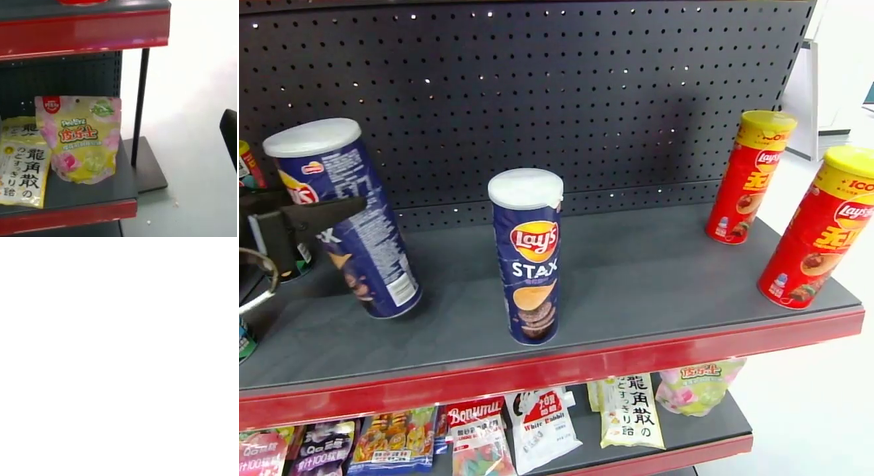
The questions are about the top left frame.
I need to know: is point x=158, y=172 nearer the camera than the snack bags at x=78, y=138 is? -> No
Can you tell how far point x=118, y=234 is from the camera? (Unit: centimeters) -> Roughly 96.5 centimeters
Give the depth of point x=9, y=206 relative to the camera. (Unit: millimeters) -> Roughly 588 millimeters
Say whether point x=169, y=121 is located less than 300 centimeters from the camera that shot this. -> Yes
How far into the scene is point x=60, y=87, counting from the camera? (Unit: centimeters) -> Roughly 74.4 centimeters
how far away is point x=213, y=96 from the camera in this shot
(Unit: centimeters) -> Roughly 168.7 centimeters
